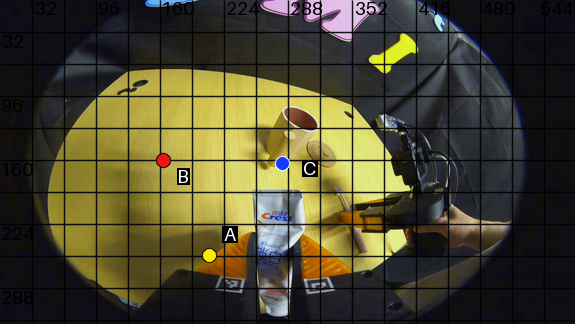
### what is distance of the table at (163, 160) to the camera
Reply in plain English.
Roughly 23.6 centimeters.

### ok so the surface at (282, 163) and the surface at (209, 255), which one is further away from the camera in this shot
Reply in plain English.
Probably the surface at (282, 163).

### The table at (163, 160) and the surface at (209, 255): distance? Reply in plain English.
19.8 centimeters or so.

